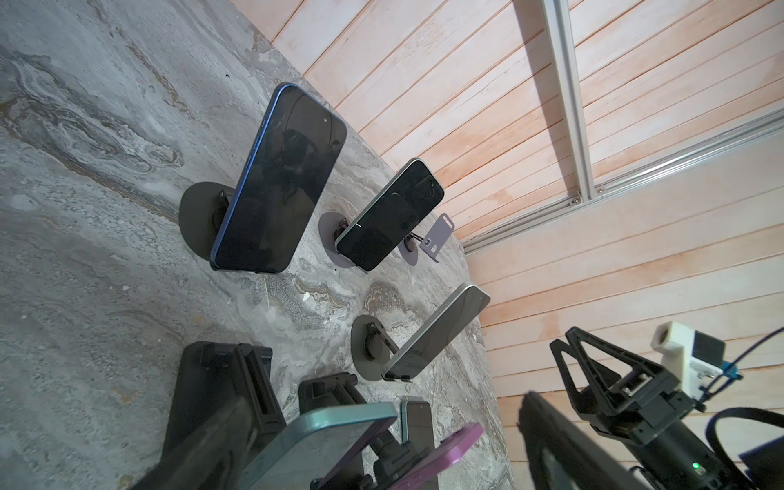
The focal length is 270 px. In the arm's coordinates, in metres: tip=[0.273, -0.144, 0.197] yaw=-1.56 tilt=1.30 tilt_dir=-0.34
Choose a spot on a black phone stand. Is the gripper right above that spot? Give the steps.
Black phone stand: at (237, 382)
Where the gripper would land: (314, 418)
Error right in the image ≈ 0.012 m, after correcting for the viewing angle (in raw pixels, the point is left of the landing spot)
Error up in the image ≈ 0.031 m
Image right, in the arm's axes = (cos(yaw), sin(yaw)) = (cos(-1.56), sin(-1.56)) = (0.011, -1.000)
Image up, in the arm's axes = (-sin(yaw), cos(yaw)) = (1.000, 0.011)
Move = error right · image right + error up · image up = 0.012 · (0.011, -1.000) + 0.031 · (1.000, 0.011) = (0.031, -0.012) m
Target = tip + move = (0.273, -0.144) + (0.031, -0.012) = (0.304, -0.156) m
Distance to move = √(0.031² + (-0.012)²) = 0.033 m
Lined up (within 0.02 m)? 0.033 ≥ 0.02, so no
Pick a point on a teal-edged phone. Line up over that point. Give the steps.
Teal-edged phone: at (322, 432)
Where the gripper would land: (314, 418)
Error right in the image ≈ 0.007 m
Error up in the image ≈ -0.004 m
Image right, in the arm's axes = (cos(yaw), sin(yaw)) = (cos(-1.56), sin(-1.56)) = (0.011, -1.000)
Image up, in the arm's axes = (-sin(yaw), cos(yaw)) = (1.000, 0.011)
Move = error right · image right + error up · image up = 0.007 · (0.011, -1.000) + (-0.004) · (1.000, 0.011) = (-0.004, -0.007) m
Target = tip + move = (0.273, -0.144) + (-0.004, -0.007) = (0.269, -0.151) m
Distance to move = √((-0.004)² + (-0.007)²) = 0.008 m
Lined up already (within 0.02 m)? 0.008 < 0.02, so yes
